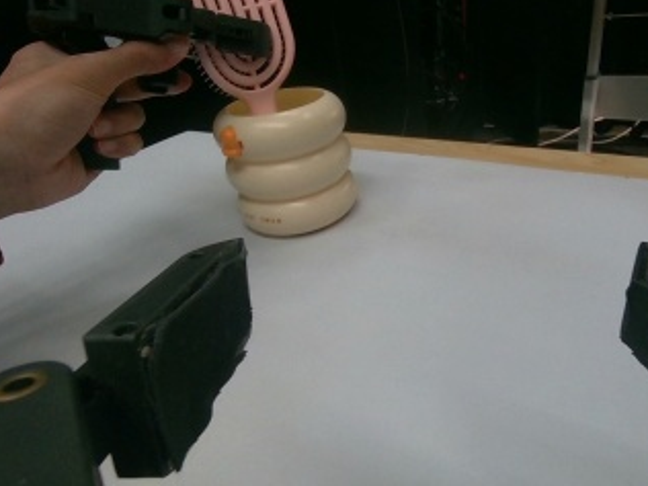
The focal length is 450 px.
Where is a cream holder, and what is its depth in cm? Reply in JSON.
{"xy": [288, 150], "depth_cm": 32.0}
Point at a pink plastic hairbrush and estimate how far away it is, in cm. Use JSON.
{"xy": [249, 76], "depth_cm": 32.0}
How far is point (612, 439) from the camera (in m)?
0.186
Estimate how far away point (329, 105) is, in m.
0.334
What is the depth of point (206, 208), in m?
0.432
